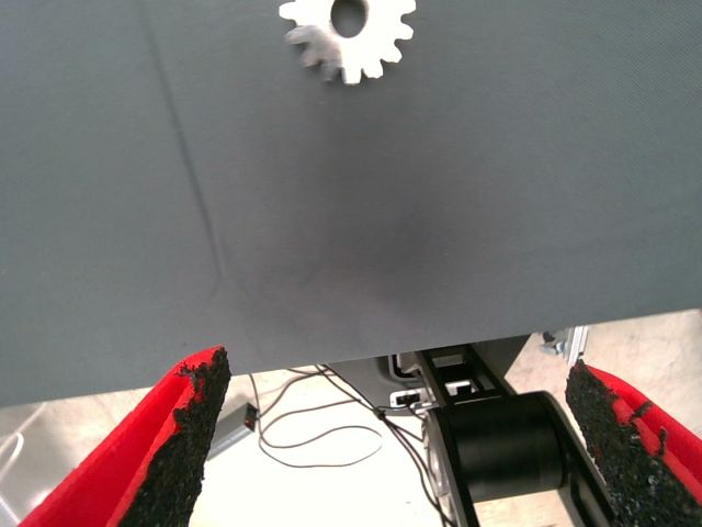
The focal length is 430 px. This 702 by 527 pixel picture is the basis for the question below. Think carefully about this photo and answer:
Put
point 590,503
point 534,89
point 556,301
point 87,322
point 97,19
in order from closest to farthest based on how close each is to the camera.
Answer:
point 97,19 → point 534,89 → point 87,322 → point 556,301 → point 590,503

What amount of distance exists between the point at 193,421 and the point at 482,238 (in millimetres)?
208

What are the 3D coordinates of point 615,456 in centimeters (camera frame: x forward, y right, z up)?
(7.9, 4.8, -3.5)

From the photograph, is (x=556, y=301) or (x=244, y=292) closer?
(x=244, y=292)

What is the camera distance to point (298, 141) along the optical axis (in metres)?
0.214

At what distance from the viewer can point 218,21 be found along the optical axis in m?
0.186

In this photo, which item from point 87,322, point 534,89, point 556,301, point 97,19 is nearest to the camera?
point 97,19

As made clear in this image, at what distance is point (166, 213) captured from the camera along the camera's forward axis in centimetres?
22.5

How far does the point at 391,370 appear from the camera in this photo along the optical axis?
85.3 centimetres

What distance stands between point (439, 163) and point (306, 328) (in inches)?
5.04

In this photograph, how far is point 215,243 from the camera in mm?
236

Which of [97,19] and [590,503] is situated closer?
[97,19]

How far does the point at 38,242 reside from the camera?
0.738 ft

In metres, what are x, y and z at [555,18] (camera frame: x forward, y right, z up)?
(0.198, 0.092, 0.117)

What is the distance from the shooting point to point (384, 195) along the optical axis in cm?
23.3

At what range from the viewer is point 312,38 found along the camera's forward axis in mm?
190

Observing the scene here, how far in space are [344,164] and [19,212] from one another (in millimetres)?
168

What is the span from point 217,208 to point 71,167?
0.071 m

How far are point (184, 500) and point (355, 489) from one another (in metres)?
1.416

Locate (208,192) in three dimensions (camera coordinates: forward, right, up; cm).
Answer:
(22.2, -7.7, 4.0)

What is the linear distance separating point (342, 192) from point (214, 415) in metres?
0.161

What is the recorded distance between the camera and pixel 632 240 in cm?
26.2

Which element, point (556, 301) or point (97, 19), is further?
point (556, 301)
